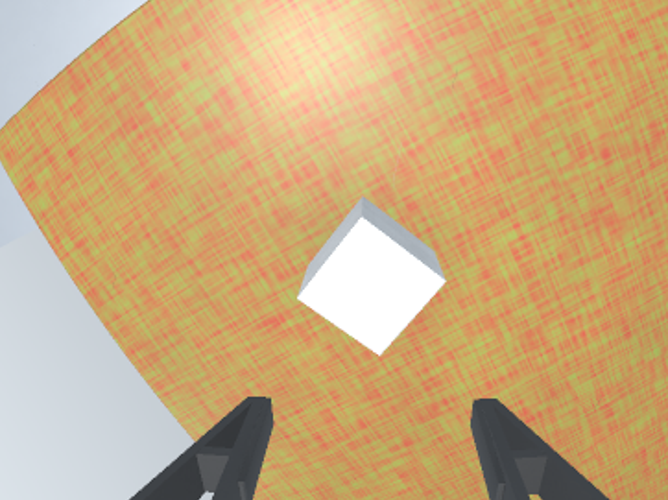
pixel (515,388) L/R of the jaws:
right
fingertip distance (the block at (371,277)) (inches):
4.1
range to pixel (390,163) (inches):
9.4
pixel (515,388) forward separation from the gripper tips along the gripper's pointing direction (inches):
5.9
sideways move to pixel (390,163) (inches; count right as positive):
+0.3
